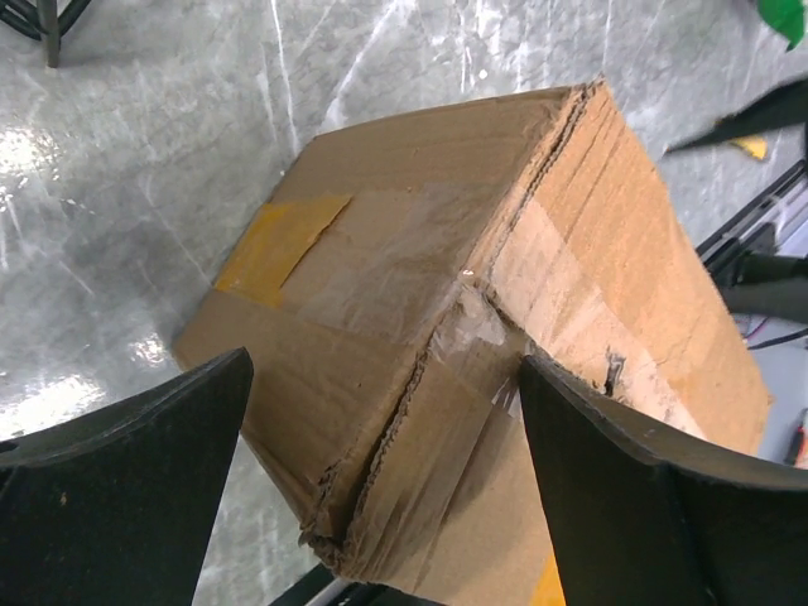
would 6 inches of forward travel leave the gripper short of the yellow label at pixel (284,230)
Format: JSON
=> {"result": false}
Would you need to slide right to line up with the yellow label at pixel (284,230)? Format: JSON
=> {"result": false}
